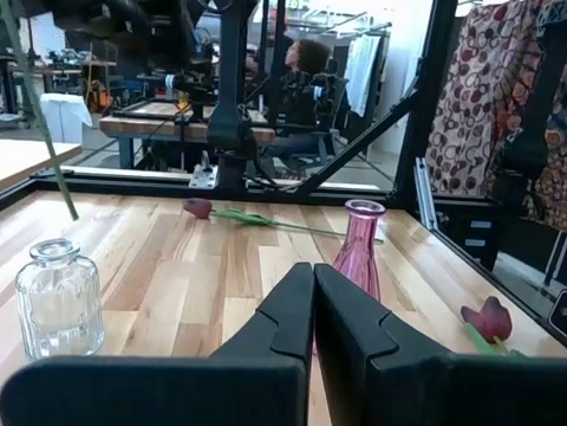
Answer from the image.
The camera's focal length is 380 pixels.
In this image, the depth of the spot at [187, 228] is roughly 61 cm.
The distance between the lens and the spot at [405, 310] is 45 cm.
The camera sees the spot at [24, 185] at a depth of 69 cm.
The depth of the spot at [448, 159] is 310 cm.
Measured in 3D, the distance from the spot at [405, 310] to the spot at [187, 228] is 35 cm.
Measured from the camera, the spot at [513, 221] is 79 cm away.
